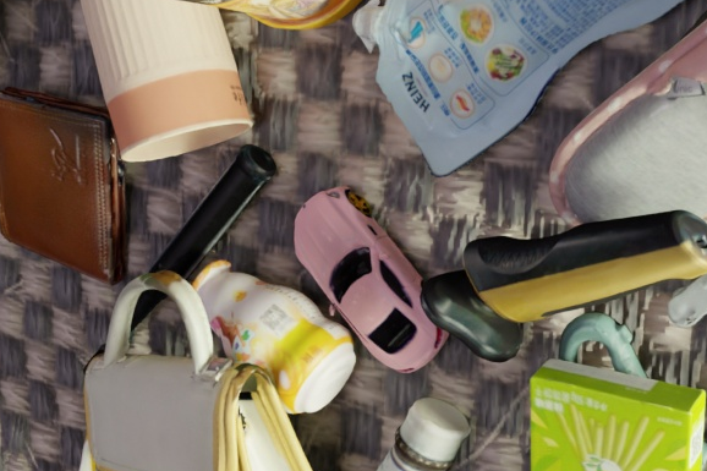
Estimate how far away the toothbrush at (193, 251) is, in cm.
73.7
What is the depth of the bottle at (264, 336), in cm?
68.8
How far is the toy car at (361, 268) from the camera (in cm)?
66.1
